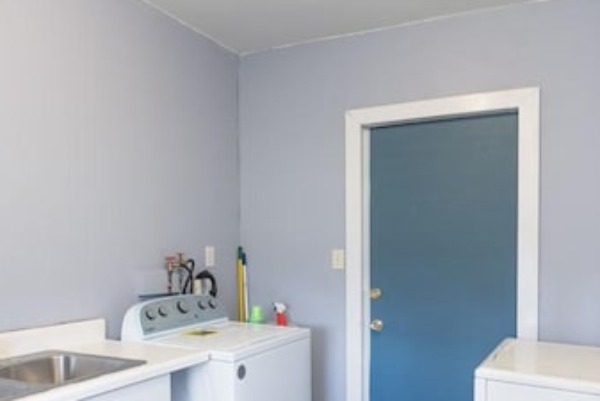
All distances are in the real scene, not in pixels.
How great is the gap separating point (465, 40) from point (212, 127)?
4.56 ft

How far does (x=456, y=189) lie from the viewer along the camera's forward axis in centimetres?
294

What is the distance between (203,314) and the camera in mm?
2599

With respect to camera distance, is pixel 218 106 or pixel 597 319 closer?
pixel 597 319

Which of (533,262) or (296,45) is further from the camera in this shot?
(296,45)

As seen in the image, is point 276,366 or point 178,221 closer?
point 276,366

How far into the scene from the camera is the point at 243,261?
3244mm

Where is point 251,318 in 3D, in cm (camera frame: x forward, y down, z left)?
(280, 63, 26)

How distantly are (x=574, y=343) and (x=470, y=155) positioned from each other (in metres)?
1.02

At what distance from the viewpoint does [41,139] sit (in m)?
2.03

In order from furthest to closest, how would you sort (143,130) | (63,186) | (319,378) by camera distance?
(319,378) > (143,130) > (63,186)

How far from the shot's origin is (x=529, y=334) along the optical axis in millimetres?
2642

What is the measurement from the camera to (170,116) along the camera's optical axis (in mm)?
2761

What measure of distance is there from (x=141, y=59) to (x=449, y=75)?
60.9 inches

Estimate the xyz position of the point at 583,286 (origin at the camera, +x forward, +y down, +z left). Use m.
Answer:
(2.61, 0.41, -1.28)

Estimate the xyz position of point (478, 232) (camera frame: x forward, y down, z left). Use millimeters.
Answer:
(2884, 177, -899)

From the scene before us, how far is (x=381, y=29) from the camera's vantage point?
121 inches

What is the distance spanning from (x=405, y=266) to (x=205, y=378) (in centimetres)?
142

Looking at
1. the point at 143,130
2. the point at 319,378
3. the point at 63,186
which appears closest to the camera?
the point at 63,186

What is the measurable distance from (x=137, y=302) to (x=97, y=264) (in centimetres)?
31

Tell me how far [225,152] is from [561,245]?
6.00ft

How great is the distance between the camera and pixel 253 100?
3.37 metres

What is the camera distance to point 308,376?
2.52 metres
